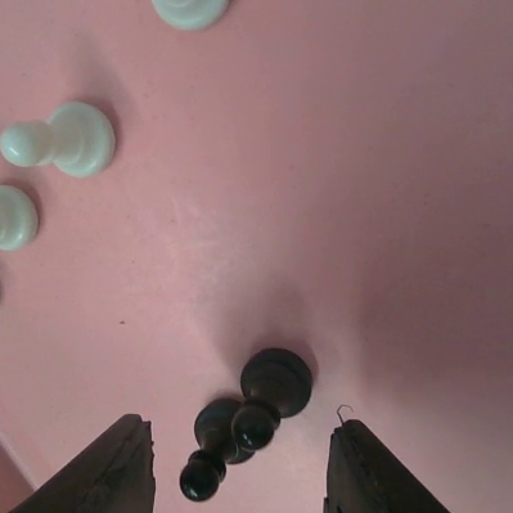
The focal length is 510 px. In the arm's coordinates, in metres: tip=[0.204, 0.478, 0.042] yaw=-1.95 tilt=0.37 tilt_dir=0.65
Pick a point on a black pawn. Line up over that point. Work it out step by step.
Black pawn: at (278, 382)
Spot straight below the gripper: (245, 445)
Error right in the picture ≈ 0.002 m
Error up in the picture ≈ 0.007 m
Picture right, in the arm's axes = (cos(yaw), sin(yaw)) = (cos(-1.95), sin(-1.95)) = (-0.370, -0.929)
Picture up, in the arm's axes = (-sin(yaw), cos(yaw)) = (0.929, -0.370)
Move = error right × picture right + error up × picture up = 0.002 × (-0.370, -0.929) + 0.007 × (0.929, -0.370) = (0.006, -0.004) m
Goal = tip + move = (0.204, 0.478) + (0.006, -0.004) = (0.210, 0.474) m
Distance to move = √(0.006² + (-0.004)²) = 0.007 m
Lined up before the move (within 0.02 m)? 0.007 < 0.02, so yes
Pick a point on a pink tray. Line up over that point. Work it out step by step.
Pink tray: at (383, 174)
Spot straight below the gripper: (245, 445)
Error right in the picture ≈ 0.020 m
Error up in the picture ≈ 0.049 m
Picture right, in the arm's axes = (cos(yaw), sin(yaw)) = (cos(-1.95), sin(-1.95)) = (-0.370, -0.929)
Picture up, in the arm's axes = (-sin(yaw), cos(yaw)) = (0.929, -0.370)
Move = error right × picture right + error up × picture up = 0.020 × (-0.370, -0.929) + 0.049 × (0.929, -0.370) = (0.038, -0.037) m
Goal = tip + move = (0.204, 0.478) + (0.038, -0.037) = (0.242, 0.441) m
Distance to move = √(0.038² + (-0.037)²) = 0.053 m
Lined up before the move (within 0.02 m)? 0.053 ≥ 0.02, so no
